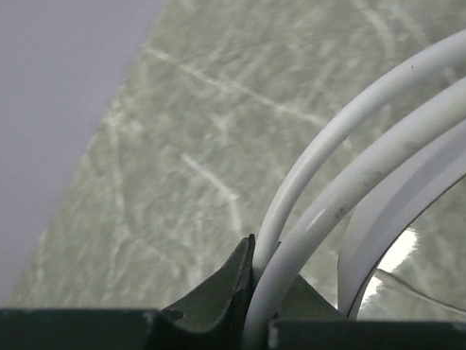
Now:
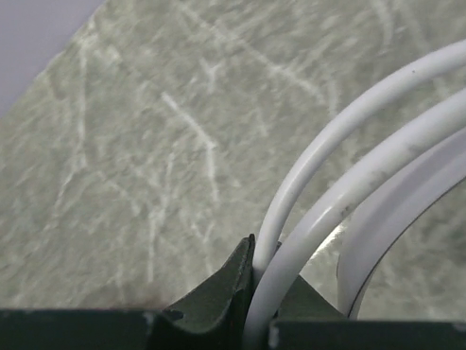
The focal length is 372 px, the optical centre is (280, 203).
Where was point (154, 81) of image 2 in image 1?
[174, 144]
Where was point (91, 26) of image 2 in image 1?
[117, 105]
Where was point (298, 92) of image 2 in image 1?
[307, 127]
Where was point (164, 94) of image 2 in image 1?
[185, 154]
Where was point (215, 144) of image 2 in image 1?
[236, 195]
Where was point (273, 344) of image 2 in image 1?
on the gripper
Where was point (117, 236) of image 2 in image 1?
[163, 299]
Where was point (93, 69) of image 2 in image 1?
[123, 144]
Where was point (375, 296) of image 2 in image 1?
hidden
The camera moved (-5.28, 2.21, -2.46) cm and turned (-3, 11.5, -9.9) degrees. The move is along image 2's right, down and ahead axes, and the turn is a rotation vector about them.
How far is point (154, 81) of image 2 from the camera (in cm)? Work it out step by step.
Same point in image 1: (174, 144)
Lens distortion: small
With the camera's turn undone = (174, 144) rotated by (3, -11.5, 9.9) degrees = (101, 92)
Shift in x = 101 - 154 = -53 px
Pixels from centre = 101 - 280 = -179 px
Depth = (focal length * move right - pixels from centre * move ahead) / shift = (372 * (-5.28) - (-179) * (-2.46)) / (-53) = (-1964.16 - 440.34) / (-53) = -2404.5 / (-53) = 45.4 cm
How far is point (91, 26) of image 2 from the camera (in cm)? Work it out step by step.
Same point in image 1: (117, 105)
Lens distortion: small
With the camera's turn undone = (117, 105) rotated by (3, -11.5, 9.9) degrees = (39, 34)
Shift in x = 39 - 91 = -52 px
Pixels from centre = 39 - 280 = -241 px
Depth = (focal length * move right - pixels from centre * move ahead) / shift = (372 * (-5.28) - (-241) * (-2.46)) / (-52) = (-1964.16 - 592.86) / (-52) = -2557.02 / (-52) = 49.2 cm
